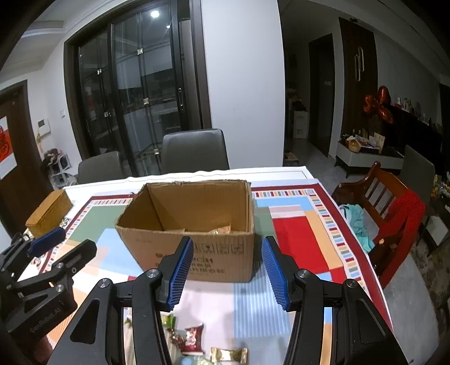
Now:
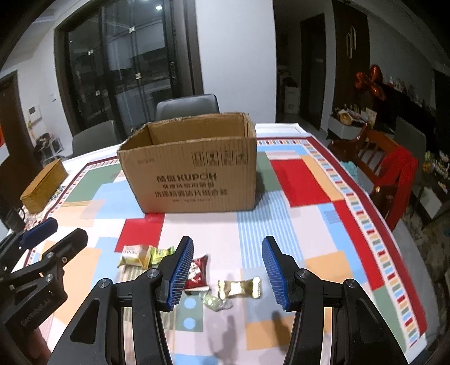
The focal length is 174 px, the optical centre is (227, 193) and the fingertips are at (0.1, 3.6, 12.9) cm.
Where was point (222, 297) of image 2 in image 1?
[213, 361]
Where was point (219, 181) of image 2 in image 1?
[216, 264]
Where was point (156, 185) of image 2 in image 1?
[155, 258]
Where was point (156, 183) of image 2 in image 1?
[155, 257]
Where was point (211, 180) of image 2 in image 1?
[208, 263]
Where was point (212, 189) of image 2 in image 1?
[209, 268]
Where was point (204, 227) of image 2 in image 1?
[202, 296]
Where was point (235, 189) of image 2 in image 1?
[232, 270]
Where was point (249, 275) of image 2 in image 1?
[238, 344]
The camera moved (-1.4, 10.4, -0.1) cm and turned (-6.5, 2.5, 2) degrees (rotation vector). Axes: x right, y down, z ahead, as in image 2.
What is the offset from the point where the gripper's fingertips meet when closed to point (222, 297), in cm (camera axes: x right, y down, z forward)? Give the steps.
Match in image 1: (213, 361)
Lens distortion: too large to triangulate
Depth by eye ≈ 21.1 cm
Right of the camera ≈ -0.7 cm
Down from the camera ≈ 14.5 cm
From the fingertips = (right, down, depth) - fingertips = (-0.7, 14.5, 21.1) - (0.1, 3.6, 12.9) = (-0.8, 10.9, 8.2) cm
Between the fingers? no
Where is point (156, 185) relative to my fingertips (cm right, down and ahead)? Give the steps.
Match in image 1: (155, 258)
Lens distortion: too large to triangulate
Depth by eye ≈ 28.4 cm
Right of the camera ≈ -12.4 cm
Down from the camera ≈ -1.3 cm
From the fingertips = (right, down, depth) - fingertips = (-12.4, -1.3, 28.4) - (0.1, 3.6, 12.9) = (-12.5, -4.9, 15.5) cm
Between the fingers? no
